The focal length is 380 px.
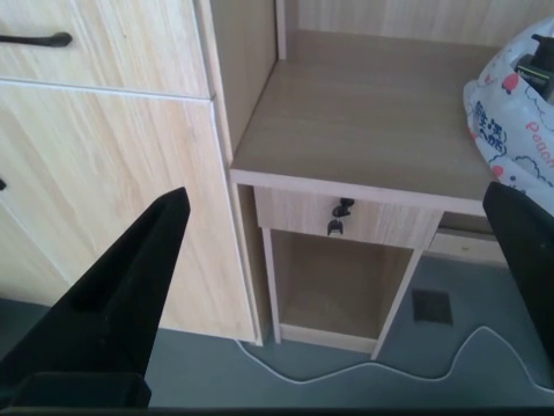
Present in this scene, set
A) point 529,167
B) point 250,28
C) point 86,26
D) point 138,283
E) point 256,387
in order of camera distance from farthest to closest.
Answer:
point 256,387, point 250,28, point 529,167, point 86,26, point 138,283

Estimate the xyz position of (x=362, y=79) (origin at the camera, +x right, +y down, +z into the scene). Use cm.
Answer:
(15.3, -22.6, 67.0)

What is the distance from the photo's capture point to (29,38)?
1.412 ft

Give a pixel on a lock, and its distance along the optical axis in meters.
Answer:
(337, 216), 0.546 meters

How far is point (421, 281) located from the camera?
3.651 feet

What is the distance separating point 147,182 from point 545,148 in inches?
21.36

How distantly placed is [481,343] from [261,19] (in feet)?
3.178

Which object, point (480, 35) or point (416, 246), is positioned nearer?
point (416, 246)

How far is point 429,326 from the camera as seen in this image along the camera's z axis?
40.63 inches

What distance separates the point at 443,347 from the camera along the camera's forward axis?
3.265ft

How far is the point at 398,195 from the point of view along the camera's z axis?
1.655ft

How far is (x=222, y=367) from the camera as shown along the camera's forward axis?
0.993 metres

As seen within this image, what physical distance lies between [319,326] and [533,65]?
707mm

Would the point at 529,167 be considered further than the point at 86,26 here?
Yes

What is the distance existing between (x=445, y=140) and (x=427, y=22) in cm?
30.8

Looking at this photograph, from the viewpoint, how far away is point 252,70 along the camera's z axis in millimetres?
580

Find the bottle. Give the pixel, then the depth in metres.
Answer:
[540,66], 0.521 metres

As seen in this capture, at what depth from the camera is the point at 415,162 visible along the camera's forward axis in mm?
533

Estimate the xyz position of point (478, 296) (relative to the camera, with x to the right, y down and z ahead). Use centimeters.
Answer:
(59.3, 26.1, 107.2)
